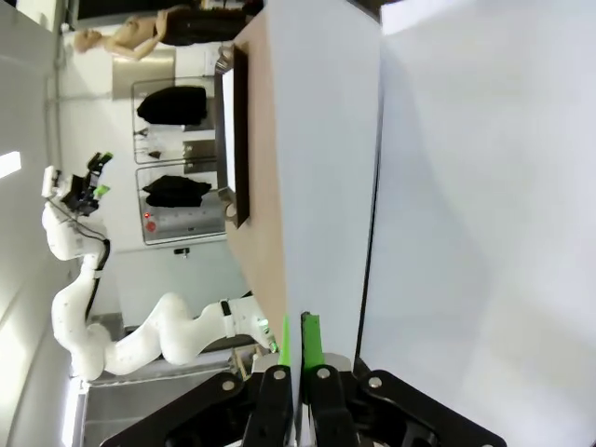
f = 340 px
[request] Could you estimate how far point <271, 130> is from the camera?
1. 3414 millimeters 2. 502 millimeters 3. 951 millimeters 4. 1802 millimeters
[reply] 2
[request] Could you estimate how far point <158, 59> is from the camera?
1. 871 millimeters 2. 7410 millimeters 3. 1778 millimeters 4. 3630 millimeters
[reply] 4
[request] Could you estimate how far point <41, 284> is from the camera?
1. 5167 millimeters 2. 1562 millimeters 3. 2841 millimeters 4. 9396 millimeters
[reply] 3
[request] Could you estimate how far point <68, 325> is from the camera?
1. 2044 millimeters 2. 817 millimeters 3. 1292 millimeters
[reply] 2
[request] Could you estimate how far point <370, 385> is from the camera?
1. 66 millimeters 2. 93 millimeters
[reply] 2
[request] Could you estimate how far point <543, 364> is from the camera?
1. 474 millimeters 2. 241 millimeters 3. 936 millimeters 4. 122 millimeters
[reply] 4
